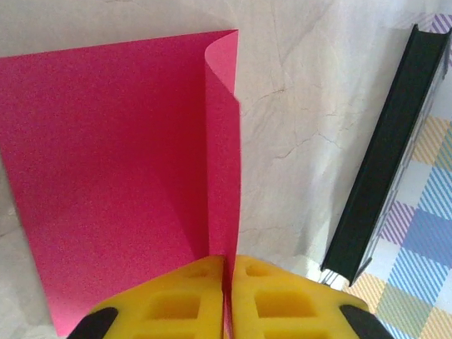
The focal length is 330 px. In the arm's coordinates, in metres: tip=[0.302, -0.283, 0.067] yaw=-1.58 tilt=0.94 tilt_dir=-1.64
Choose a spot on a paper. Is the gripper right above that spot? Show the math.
Paper: at (118, 134)
Going straight down, the gripper lands at: (123, 211)
Gap right in the image ≈ 0.004 m
Gap up in the image ≈ 0.029 m
Image right, in the arm's axes = (cos(yaw), sin(yaw)) = (cos(-1.58), sin(-1.58)) = (-0.009, -1.000)
Image up, in the arm's axes = (-sin(yaw), cos(yaw)) = (1.000, -0.009)
Move = gap right × image right + gap up × image up = 0.004 × (-0.009, -1.000) + 0.029 × (1.000, -0.009) = (0.029, -0.004) m
Goal = tip + move = (0.302, -0.283) + (0.029, -0.004) = (0.331, -0.287) m
Distance to move = √(0.029² + (-0.004)²) = 0.029 m
Lined up (within 0.02 m)? 0.029 ≥ 0.02, so no
